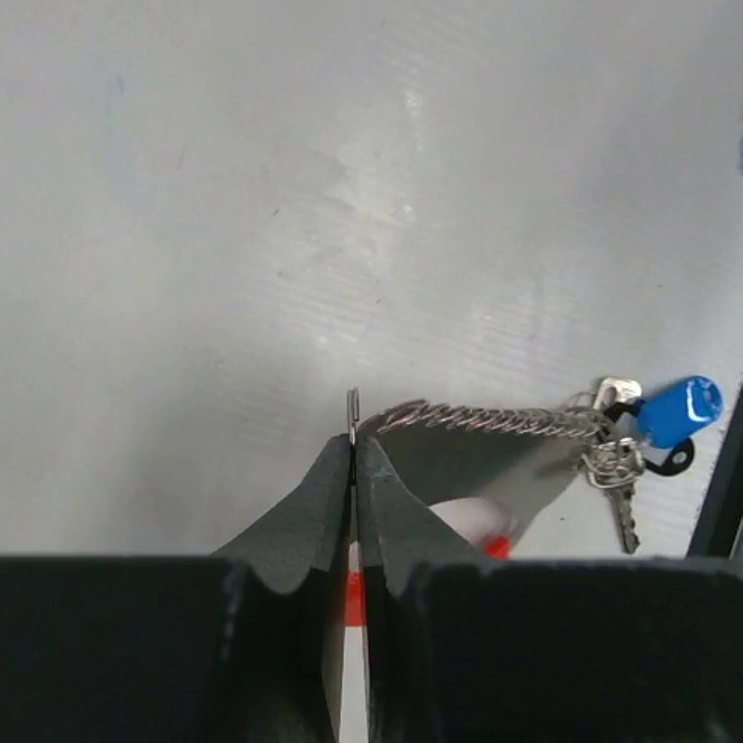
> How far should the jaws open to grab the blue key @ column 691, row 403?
I'd put it at 0.021 m.
